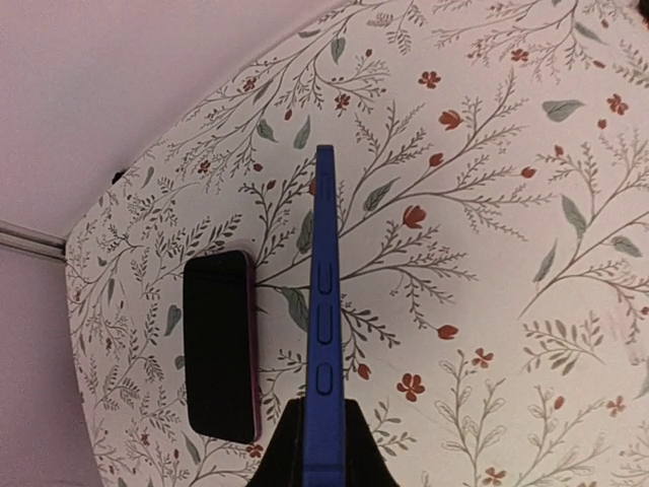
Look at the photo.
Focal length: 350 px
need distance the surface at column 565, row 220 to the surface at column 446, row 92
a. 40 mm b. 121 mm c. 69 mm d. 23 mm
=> b
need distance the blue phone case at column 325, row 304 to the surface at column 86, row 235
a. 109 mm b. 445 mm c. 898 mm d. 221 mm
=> b
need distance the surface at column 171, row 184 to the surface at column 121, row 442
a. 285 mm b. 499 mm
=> a
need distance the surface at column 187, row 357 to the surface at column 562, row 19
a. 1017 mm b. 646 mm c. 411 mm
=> c
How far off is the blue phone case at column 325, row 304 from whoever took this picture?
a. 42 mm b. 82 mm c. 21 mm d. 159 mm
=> b
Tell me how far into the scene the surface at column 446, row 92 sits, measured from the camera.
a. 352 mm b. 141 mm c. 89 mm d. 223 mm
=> d
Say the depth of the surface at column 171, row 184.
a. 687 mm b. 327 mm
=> b
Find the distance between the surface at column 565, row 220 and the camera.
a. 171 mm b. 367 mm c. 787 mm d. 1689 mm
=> a
